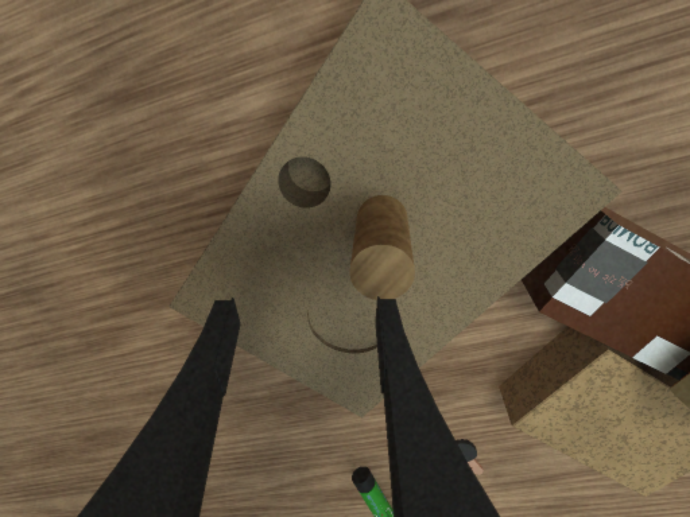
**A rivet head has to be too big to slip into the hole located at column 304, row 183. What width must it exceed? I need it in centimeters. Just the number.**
2.4

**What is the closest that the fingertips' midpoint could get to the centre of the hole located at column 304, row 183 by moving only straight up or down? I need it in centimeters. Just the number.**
1.9

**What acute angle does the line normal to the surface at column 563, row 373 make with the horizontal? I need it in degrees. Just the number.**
1

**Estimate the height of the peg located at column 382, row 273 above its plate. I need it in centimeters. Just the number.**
4.9

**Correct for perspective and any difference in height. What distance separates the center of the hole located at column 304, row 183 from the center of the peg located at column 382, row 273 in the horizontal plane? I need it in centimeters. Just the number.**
3.9

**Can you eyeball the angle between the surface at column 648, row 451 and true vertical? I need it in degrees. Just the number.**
90

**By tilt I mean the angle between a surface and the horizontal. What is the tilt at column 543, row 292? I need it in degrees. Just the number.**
90

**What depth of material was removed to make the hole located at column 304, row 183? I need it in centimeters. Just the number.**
2.3

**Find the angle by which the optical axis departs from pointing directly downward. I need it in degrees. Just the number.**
29

